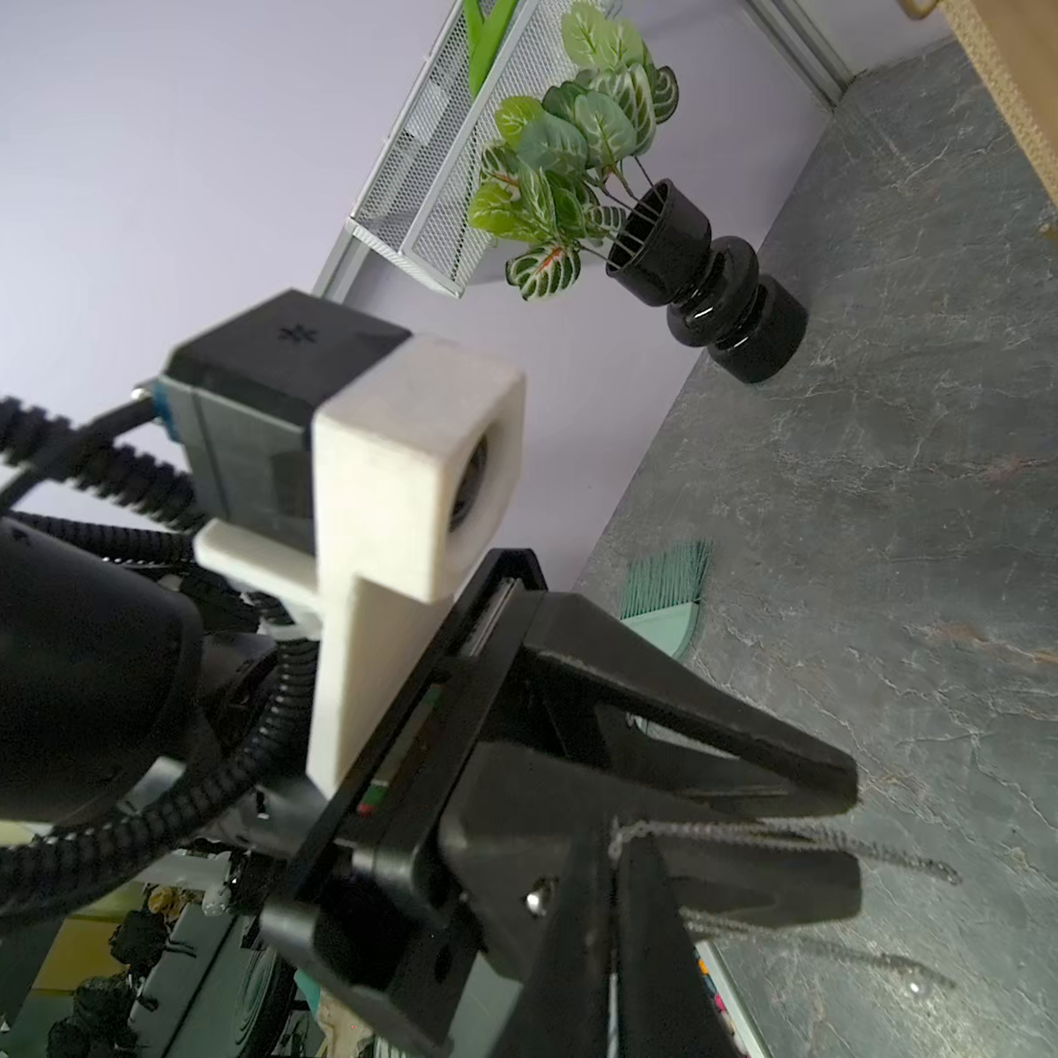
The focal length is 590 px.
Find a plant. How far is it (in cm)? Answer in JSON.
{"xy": [569, 134], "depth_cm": 46.8}
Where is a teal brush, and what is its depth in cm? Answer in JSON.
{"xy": [664, 578], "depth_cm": 57.5}
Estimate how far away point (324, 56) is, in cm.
54.6
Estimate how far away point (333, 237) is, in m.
0.585
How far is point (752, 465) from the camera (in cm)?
55.2
